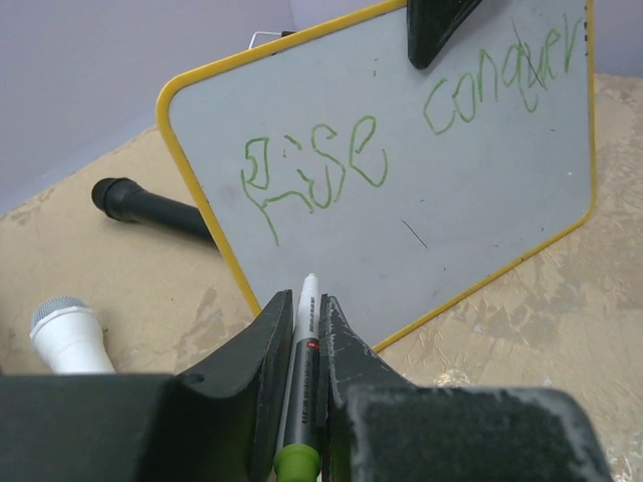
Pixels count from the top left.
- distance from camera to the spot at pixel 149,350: 31.9cm
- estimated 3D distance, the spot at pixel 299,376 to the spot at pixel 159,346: 25.8cm
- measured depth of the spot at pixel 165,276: 37.7cm
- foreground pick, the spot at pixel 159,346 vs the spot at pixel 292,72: the spot at pixel 292,72
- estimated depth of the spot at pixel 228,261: 22.1cm
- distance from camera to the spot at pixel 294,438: 8.6cm
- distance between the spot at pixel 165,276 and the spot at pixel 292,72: 25.3cm
